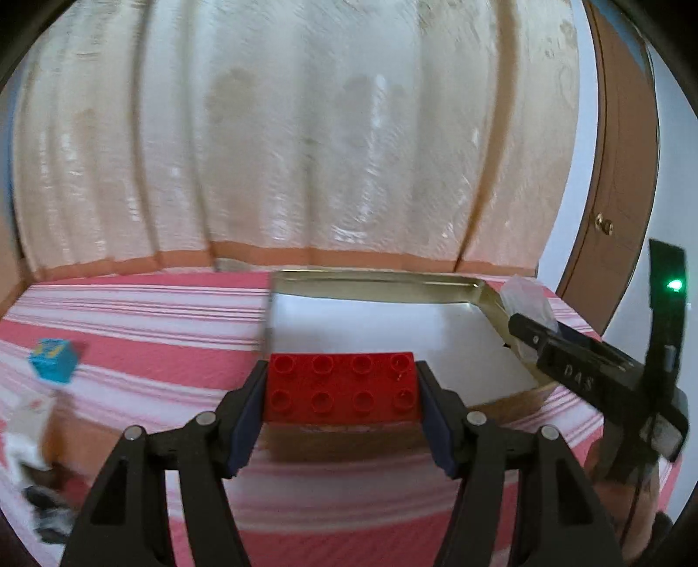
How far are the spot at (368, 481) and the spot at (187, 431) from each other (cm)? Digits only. 14.5
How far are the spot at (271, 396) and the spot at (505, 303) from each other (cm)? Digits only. 21.6
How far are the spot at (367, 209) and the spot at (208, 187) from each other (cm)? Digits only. 23.7
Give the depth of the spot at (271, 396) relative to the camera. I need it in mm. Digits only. 93
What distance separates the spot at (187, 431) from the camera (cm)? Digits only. 6.3
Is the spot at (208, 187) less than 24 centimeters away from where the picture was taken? no
